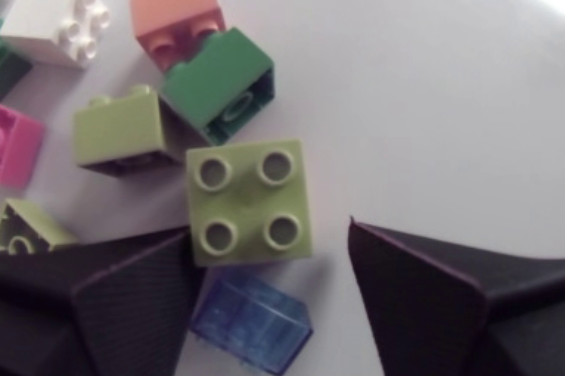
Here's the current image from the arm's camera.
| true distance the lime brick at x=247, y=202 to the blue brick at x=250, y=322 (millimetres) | 36 |
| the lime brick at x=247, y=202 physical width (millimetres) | 30 |
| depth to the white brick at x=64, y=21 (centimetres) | 11 |
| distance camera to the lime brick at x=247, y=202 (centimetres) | 8 |
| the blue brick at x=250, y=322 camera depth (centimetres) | 8 |
